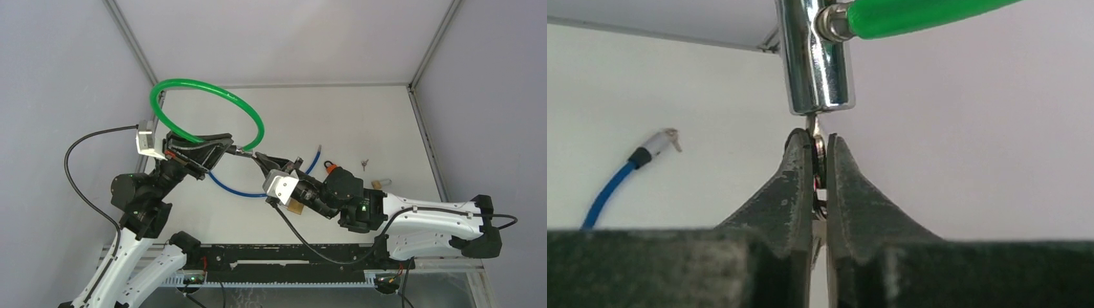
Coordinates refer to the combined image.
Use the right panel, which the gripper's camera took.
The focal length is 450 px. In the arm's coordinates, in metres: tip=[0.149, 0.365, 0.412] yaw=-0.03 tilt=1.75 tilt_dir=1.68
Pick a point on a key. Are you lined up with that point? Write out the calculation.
Key: at (816, 126)
Going straight down, the gripper lands at: (821, 142)
Error right in the image ≈ -0.008 m
Error up in the image ≈ -0.003 m
Image right, in the arm's axes = (cos(yaw), sin(yaw)) = (cos(-0.03), sin(-0.03)) = (1.000, -0.030)
Image up, in the arm's axes = (-sin(yaw), cos(yaw)) = (0.030, 1.000)
Move = error right · image right + error up · image up = -0.008 · (1.000, -0.030) + (-0.003) · (0.030, 1.000) = (-0.008, -0.003) m
New position = tip + move = (0.149, 0.365) + (-0.008, -0.003) = (0.141, 0.362) m
Length of the move = √((-0.008)² + (-0.003)²) = 0.009 m
Lined up (within 0.02 m)? 0.009 < 0.02, so yes
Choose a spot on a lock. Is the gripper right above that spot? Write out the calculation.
Lock: at (816, 55)
Going straight down, the gripper lands at: (821, 142)
Error right in the image ≈ -0.020 m
Error up in the image ≈ 0.006 m
Image right, in the arm's axes = (cos(yaw), sin(yaw)) = (cos(-0.03), sin(-0.03)) = (1.000, -0.030)
Image up, in the arm's axes = (-sin(yaw), cos(yaw)) = (0.030, 1.000)
Move = error right · image right + error up · image up = -0.020 · (1.000, -0.030) + 0.006 · (0.030, 1.000) = (-0.020, 0.007) m
New position = tip + move = (0.149, 0.365) + (-0.020, 0.007) = (0.129, 0.372) m
Length of the move = √((-0.020)² + 0.007²) = 0.021 m
Lined up (within 0.02 m)? 0.021 ≥ 0.02, so no
